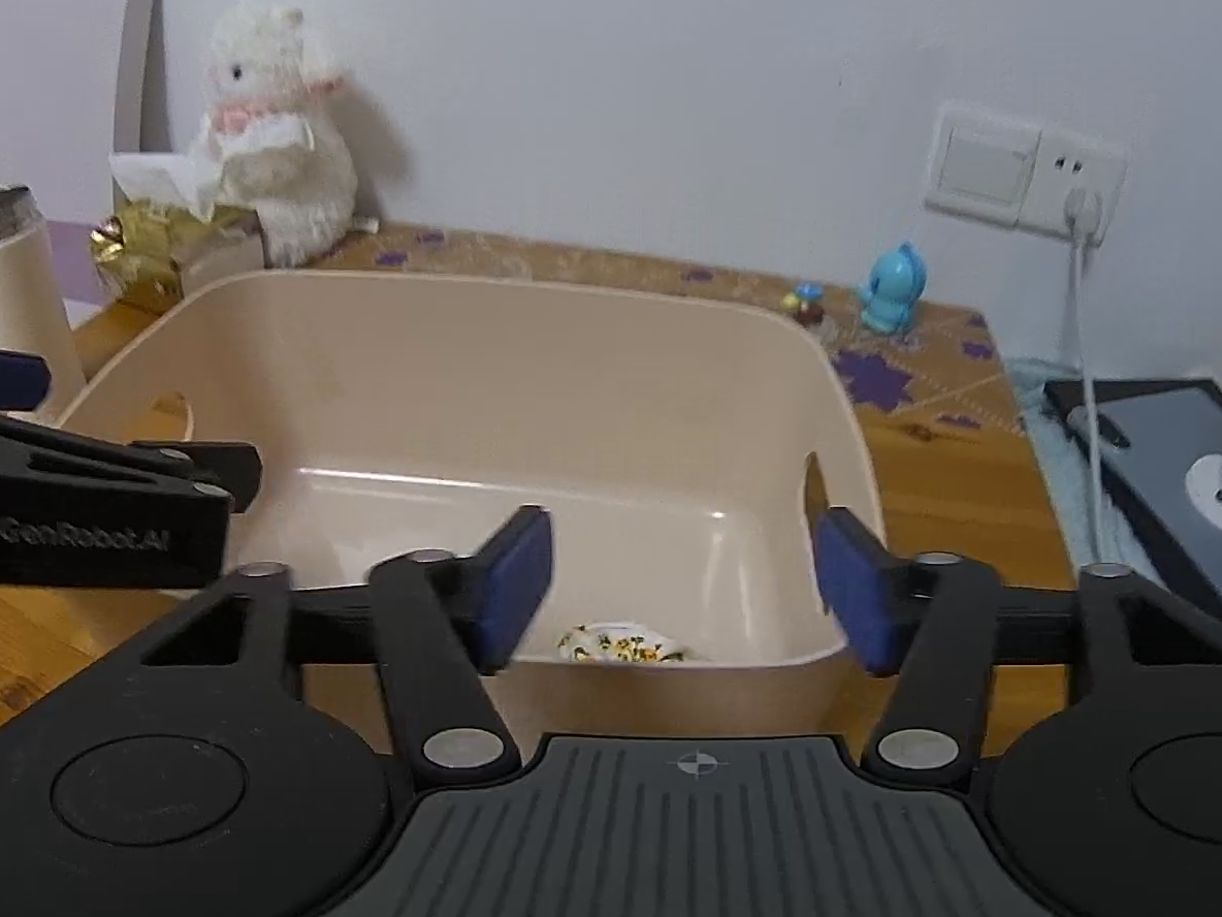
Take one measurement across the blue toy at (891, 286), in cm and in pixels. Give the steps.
Actual size: about 7.7 cm
Endpoints: (874, 332), (908, 243)
Size in the image = sqrt((908 - 874)^2 + (332 - 243)^2) = 95 px
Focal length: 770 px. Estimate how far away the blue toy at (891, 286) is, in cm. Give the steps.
Depth = focal length * actual size / size in the image = 770 * 7.7 / 95 = 62.4 cm
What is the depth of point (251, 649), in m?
0.068
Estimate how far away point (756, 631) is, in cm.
33.0
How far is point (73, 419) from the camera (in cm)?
22.9
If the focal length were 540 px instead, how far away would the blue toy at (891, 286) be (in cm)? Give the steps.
Depth = focal length * actual size / size in the image = 540 * 7.7 / 95 = 43.8 cm
